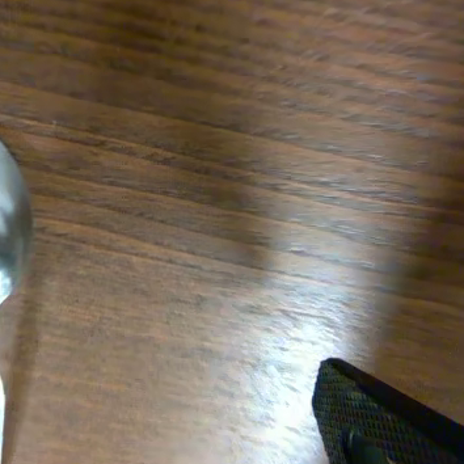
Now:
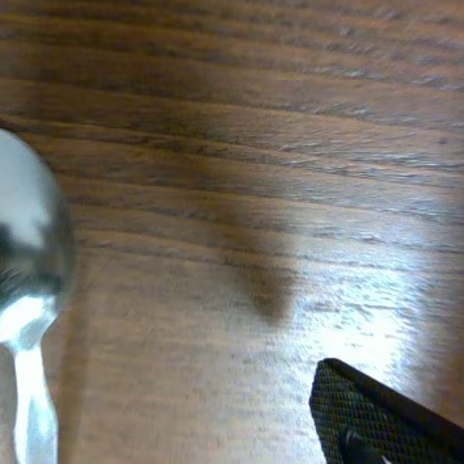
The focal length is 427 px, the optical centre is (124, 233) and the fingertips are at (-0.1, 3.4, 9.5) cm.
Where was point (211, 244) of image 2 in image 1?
[157, 242]
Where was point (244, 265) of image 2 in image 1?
[185, 265]
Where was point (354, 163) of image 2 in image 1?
[285, 181]
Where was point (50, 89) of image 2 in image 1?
[22, 90]
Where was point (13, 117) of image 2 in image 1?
out of view
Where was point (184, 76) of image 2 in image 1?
[141, 91]
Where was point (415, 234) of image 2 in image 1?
[336, 250]
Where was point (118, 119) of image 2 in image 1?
[80, 123]
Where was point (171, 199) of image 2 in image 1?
[122, 198]
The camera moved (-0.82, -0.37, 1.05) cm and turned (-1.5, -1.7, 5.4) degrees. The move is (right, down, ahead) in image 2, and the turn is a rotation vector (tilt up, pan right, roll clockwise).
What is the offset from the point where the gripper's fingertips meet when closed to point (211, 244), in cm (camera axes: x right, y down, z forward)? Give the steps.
Match in image 1: (157, 242)
Lens distortion: small
Corrected for the turn = (157, 242) rotated by (1.5, 1.7, -5.4) degrees = (170, 227)
Disparity in x = 170 - 211 = -41 px
Pixels from centre = 170 - 124 = 46 px
Depth = (focal length * move right - pixels from centre * move ahead) / disparity = (427 * (-0.82) - 46 * 1.05) / (-41) = (-350.14 - 48.3) / (-41) = -398.44 / (-41) = 9.7 cm
Right of the camera = (x - centre x) * depth / focal length = (211 - 124) * 9.7 / 427 = 2.0 cm
Down from the camera = (y - centre y) * depth / focal length = (244 - 233) * 9.7 / 427 = 0.2 cm
From the fingertips = (right, down, depth) - fingertips = (2.0, 0.2, 9.7) - (-0.1, 3.4, 9.5) = (2.1, -3.2, 0.2) cm
Between the fingers? no
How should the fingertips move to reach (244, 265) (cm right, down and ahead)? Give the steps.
Match in image 1: (185, 265)
Lens distortion: small
Corrected for the turn = (185, 265) rotated by (1.5, 1.7, -5.4) degrees = (200, 247)
Disparity in x = 200 - 244 = -44 px
Pixels from centre = 200 - 124 = 76 px
Depth = (focal length * move right - pixels from centre * move ahead) / disparity = (427 * (-0.82) - 76 * 1.05) / (-44) = (-350.14 - 79.8) / (-44) = -429.94 / (-44) = 9.8 cm
Right of the camera = (x - centre x) * depth / focal length = (244 - 124) * 9.8 / 427 = 2.8 cm
Down from the camera = (y - centre y) * depth / focal length = (265 - 233) * 9.8 / 427 = 0.7 cm
From the fingertips = (right, down, depth) - fingertips = (2.8, 0.7, 9.8) - (-0.1, 3.4, 9.5) = (2.9, -2.7, 0.3) cm
Between the fingers? no
